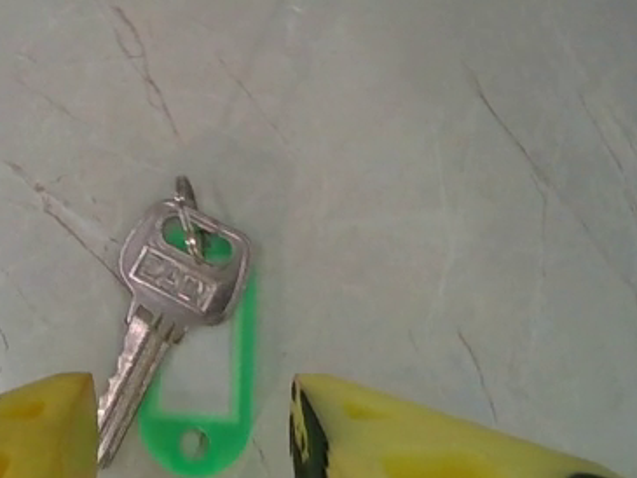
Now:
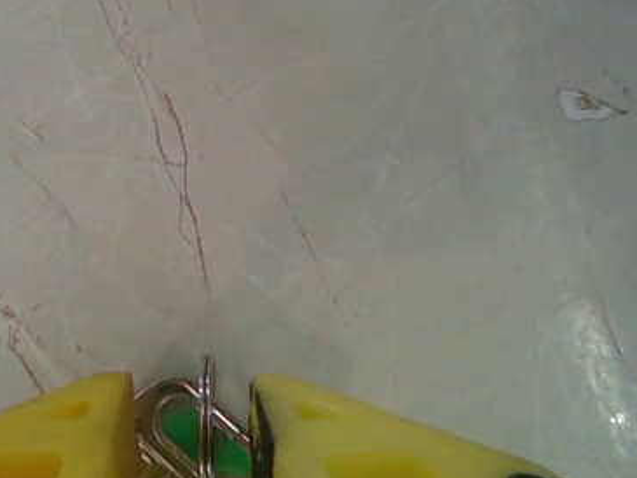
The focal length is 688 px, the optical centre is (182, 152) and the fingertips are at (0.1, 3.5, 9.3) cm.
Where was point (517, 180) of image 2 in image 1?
[396, 7]
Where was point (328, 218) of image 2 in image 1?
[257, 68]
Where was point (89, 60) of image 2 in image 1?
out of view
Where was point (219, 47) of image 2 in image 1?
out of view
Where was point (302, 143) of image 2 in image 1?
[227, 19]
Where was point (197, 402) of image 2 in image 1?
[184, 215]
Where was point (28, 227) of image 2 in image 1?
[40, 126]
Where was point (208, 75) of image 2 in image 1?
out of view
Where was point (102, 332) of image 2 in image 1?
[108, 185]
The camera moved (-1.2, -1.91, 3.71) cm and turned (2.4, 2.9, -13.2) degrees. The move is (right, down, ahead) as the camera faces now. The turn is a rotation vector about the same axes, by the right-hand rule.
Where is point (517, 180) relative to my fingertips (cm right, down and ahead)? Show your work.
In image 1: (396, 7)
Lens distortion: small
With the camera's turn undone = (396, 7) rotated by (-2.4, -2.9, 13.2) degrees = (381, 86)
Shift in x = 381 - 517 = -136 px
Pixels from centre = 381 - 182 = 199 px
Depth = (focal length * move right - pixels from centre * move ahead) / shift = (688 * (-1.2) - 199 * 3.71) / (-136) = (-825.6 - 738.29) / (-136) = -1563.89 / (-136) = 11.5 cm
Right of the camera = (x - centre x) * depth / focal length = (517 - 182) * 11.5 / 688 = 5.6 cm
Down from the camera = (y - centre y) * depth / focal length = (180 - 152) * 11.5 / 688 = 0.5 cm
From the fingertips = (right, down, depth) - fingertips = (5.6, 0.5, 11.5) - (0.1, 3.5, 9.3) = (5.5, -3.0, 2.2) cm
Would closing now pinch that exact spot? no
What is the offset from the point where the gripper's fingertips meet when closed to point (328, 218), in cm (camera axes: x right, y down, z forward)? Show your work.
In image 1: (257, 68)
Lens distortion: small
With the camera's turn undone = (257, 68) rotated by (-2.4, -2.9, 13.2) degrees = (236, 112)
Shift in y = 112 - 218 = -106 px
Pixels from centre = 112 - 152 = -40 px
Depth = (focal length * move down - pixels from centre * move ahead) / shift = (688 * (-1.91) - (-40) * 3.71) / (-106) = (-1314.08 - (-148.4)) / (-106) = -1165.68 / (-106) = 11.0 cm
Right of the camera = (x - centre x) * depth / focal length = (328 - 182) * 11.0 / 688 = 2.3 cm
Down from the camera = (y - centre y) * depth / focal length = (218 - 152) * 11.0 / 688 = 1.1 cm
From the fingertips = (right, down, depth) - fingertips = (2.3, 1.1, 11.0) - (0.1, 3.5, 9.3) = (2.2, -2.4, 1.7) cm
Would closing now pinch that exact spot? no
